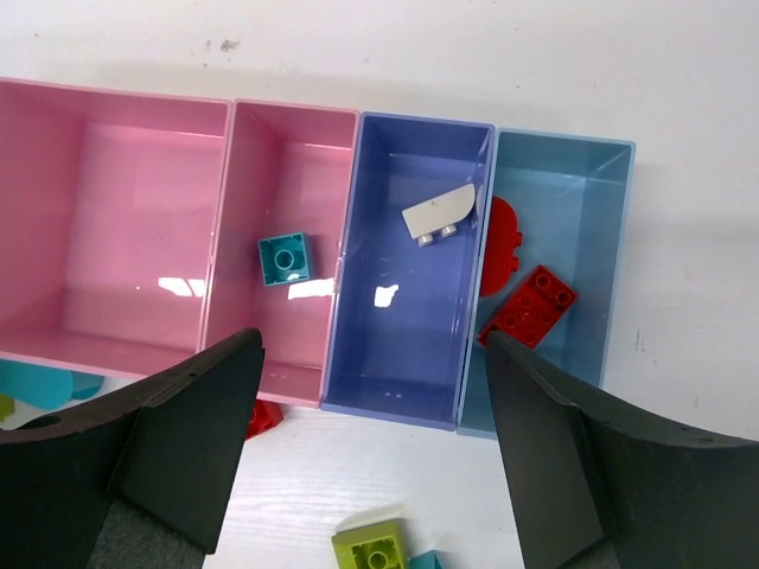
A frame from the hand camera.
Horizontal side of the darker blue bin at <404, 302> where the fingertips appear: left
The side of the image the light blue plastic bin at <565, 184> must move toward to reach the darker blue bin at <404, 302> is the left.
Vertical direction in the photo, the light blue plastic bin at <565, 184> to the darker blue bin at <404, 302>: down.
